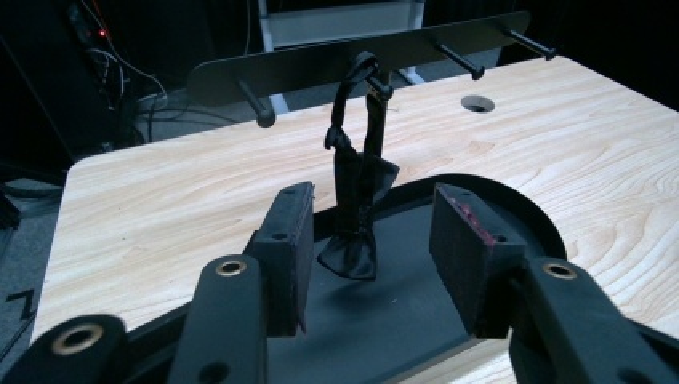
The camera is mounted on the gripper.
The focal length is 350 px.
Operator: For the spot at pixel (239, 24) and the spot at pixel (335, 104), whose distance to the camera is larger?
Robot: spot at pixel (239, 24)
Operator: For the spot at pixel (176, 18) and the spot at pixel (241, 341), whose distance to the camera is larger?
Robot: spot at pixel (176, 18)
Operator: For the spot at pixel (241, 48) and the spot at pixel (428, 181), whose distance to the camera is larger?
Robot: spot at pixel (241, 48)
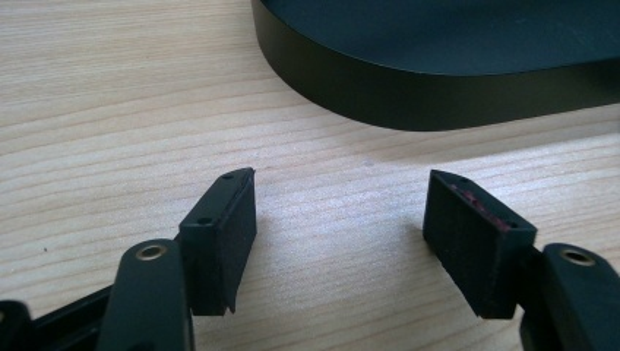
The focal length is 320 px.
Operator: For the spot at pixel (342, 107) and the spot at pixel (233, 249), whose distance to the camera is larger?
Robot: spot at pixel (342, 107)
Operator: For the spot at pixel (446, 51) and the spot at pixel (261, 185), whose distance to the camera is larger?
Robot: spot at pixel (446, 51)
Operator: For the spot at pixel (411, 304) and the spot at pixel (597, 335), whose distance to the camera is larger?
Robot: spot at pixel (411, 304)
